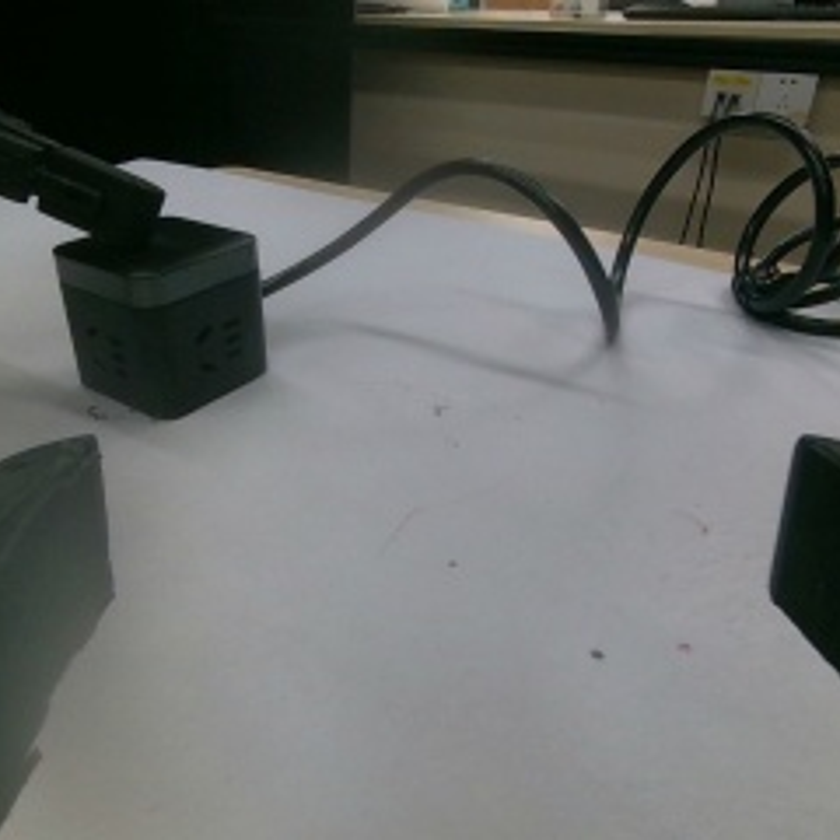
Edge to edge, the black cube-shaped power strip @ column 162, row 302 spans 7cm.
